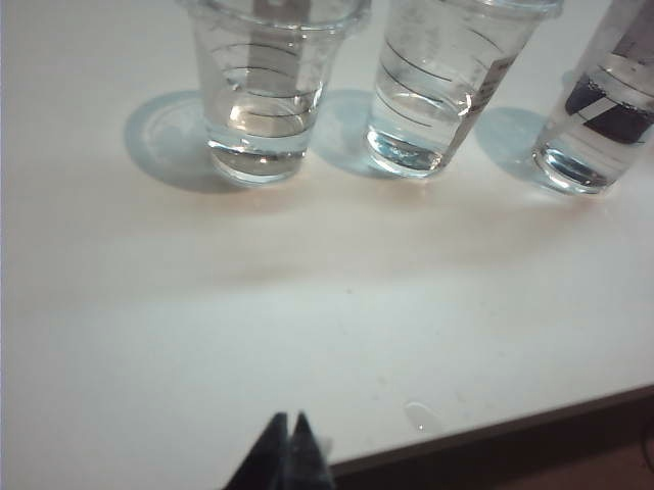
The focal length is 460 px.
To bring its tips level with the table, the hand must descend 102 millimetres.
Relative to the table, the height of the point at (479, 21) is 110 millimetres.
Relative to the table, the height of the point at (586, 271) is 0 millimetres.
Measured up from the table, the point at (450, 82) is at 74 millimetres.
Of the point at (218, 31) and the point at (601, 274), the point at (218, 31) is higher.
